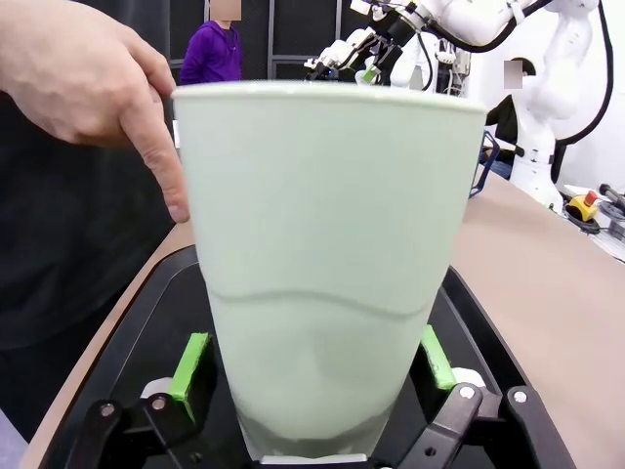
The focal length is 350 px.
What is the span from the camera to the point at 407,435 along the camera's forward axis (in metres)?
0.16

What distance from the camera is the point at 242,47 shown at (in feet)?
12.62

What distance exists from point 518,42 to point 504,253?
3.61 meters

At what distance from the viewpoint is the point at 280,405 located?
0.314 feet

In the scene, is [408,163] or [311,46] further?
[311,46]

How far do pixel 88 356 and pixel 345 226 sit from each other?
20.7cm

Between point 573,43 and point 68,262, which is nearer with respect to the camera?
point 68,262

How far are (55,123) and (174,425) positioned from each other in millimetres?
171

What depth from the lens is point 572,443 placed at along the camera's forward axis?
14.0 cm

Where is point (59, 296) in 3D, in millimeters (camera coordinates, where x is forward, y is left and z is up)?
(254, 223, -49)

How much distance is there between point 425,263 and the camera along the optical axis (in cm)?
7.8

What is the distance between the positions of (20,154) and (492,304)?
1.354ft

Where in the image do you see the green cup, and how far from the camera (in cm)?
(327,245), 7.0 cm

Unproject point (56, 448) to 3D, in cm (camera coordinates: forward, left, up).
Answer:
(12.0, 12.8, -10.4)

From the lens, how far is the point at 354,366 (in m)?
0.09

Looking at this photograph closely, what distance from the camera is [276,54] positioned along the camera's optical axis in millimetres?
3920

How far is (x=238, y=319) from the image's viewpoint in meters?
0.08

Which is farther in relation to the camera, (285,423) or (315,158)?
(285,423)
